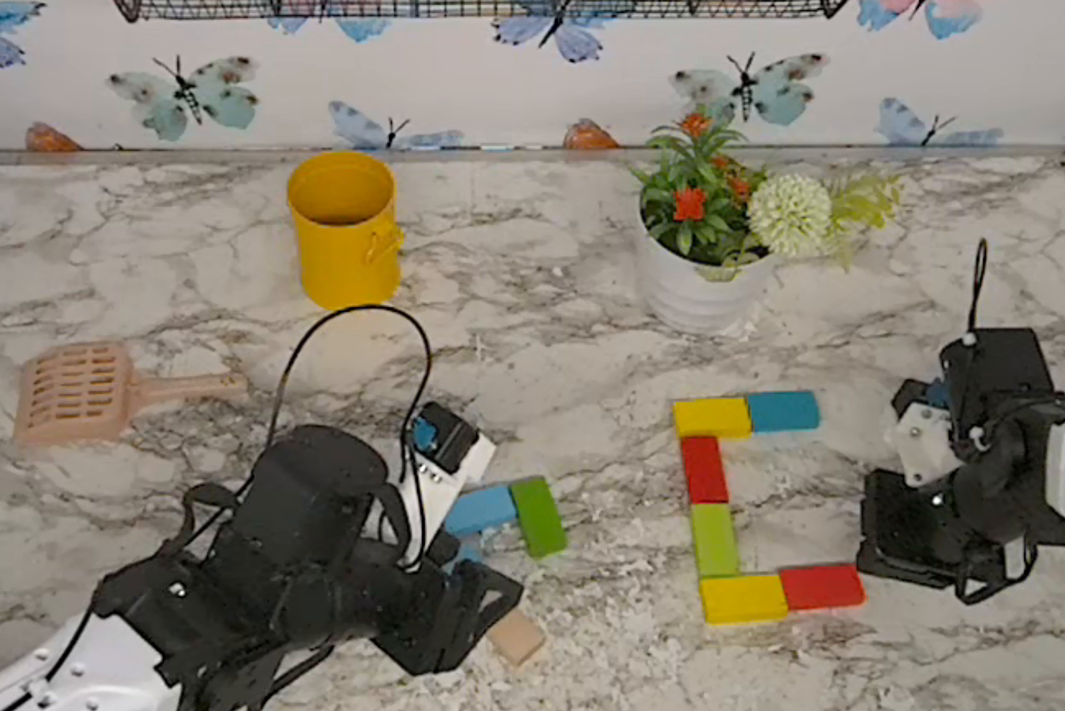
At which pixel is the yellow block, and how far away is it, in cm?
(727, 601), 93.1 cm
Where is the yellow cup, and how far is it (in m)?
(345, 212), 1.043 m
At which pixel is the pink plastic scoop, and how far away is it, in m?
(71, 393), 1.037 m
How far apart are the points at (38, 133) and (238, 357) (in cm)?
35.9
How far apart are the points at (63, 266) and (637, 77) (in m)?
0.576
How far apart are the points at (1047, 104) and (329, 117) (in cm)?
71.8
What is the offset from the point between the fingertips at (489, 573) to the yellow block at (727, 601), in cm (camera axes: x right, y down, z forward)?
18.2, 5.0, 12.0
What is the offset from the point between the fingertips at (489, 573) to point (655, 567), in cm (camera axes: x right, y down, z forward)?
13.2, 3.1, 14.7
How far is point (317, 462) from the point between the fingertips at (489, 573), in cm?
22.0
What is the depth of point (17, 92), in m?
1.214
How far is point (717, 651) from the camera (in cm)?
91.7
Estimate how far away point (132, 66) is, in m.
1.200
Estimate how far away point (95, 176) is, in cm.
122.5
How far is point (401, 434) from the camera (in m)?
0.700
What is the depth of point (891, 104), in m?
1.241
